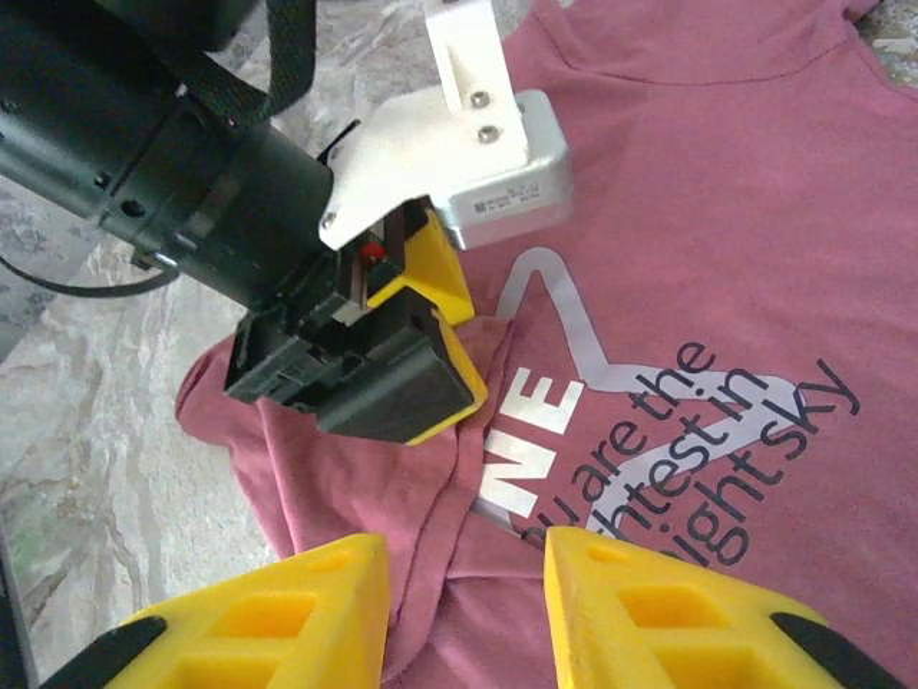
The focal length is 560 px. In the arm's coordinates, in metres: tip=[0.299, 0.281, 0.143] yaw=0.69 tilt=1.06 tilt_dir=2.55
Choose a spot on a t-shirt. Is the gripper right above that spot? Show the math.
T-shirt: pixel (699, 372)
Spot straight below the gripper: (635, 618)
Error right in the image ~ 0.039 m
Error up in the image ~ 0.082 m
Image right, in the arm's axes = (cos(yaw), sin(yaw)) = (cos(0.69), sin(0.69)) = (0.771, 0.637)
Image up, in the arm's axes = (-sin(yaw), cos(yaw)) = (-0.637, 0.771)
Move = error right * image right + error up * image up = 0.039 * (0.771, 0.637) + 0.082 * (-0.637, 0.771) = (-0.022, 0.088) m
New position = tip + move = (0.299, 0.281) + (-0.022, 0.088) = (0.277, 0.369) m
Length of the move = sqrt((-0.022)**2 + 0.088**2) = 0.091 m
Lined up (within 0.02 m)? 0.091 >= 0.02, so no
